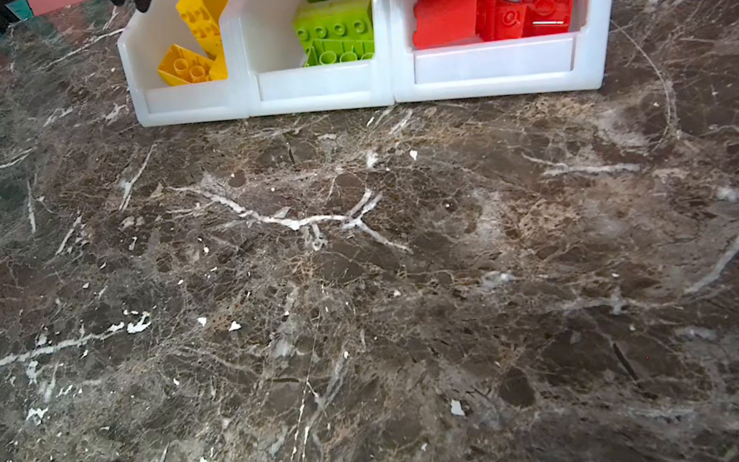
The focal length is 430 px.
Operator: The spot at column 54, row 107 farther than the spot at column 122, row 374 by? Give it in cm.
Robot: Seen from the camera, the spot at column 54, row 107 lies further off than the spot at column 122, row 374 by about 21.4 centimeters.
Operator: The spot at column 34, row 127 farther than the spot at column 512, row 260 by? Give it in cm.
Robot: Seen from the camera, the spot at column 34, row 127 lies further off than the spot at column 512, row 260 by about 25.0 centimeters.
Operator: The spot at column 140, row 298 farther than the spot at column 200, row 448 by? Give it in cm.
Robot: Seen from the camera, the spot at column 140, row 298 lies further off than the spot at column 200, row 448 by about 6.8 centimeters.
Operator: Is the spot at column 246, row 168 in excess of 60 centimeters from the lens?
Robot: no
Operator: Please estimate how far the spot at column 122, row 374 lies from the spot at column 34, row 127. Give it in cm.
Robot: Measured point to point, the spot at column 122, row 374 and the spot at column 34, row 127 are 37.9 centimeters apart.
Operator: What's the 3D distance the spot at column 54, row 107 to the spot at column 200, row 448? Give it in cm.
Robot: The direct distance between the spot at column 54, row 107 and the spot at column 200, row 448 works out to 46.6 centimeters.
